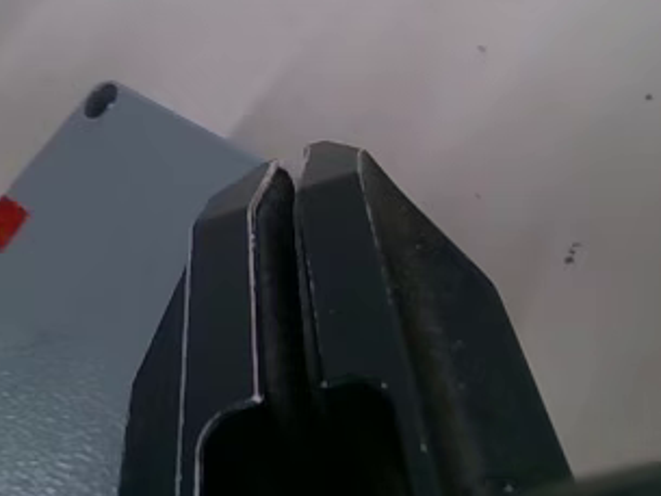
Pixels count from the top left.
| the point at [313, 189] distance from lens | 8 cm |
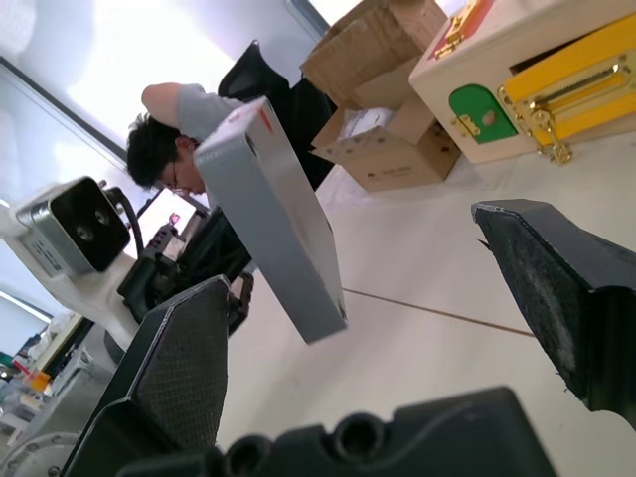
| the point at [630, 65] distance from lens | 27 cm |
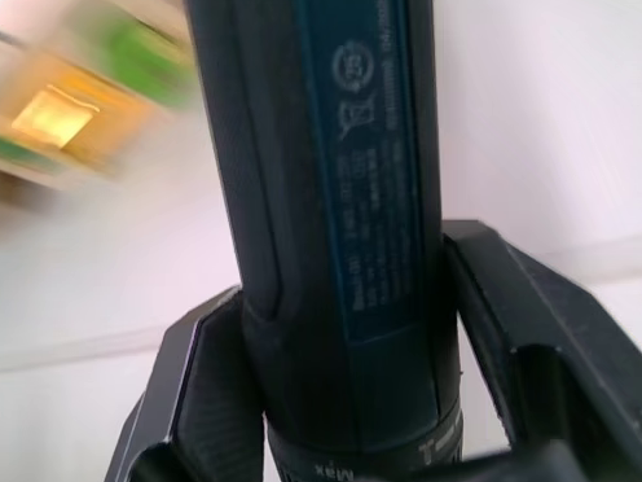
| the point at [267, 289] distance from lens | 7 cm |
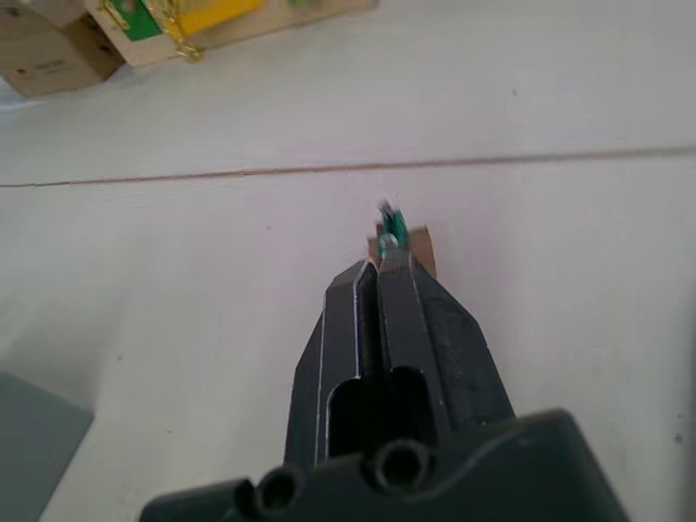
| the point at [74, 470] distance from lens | 16 cm |
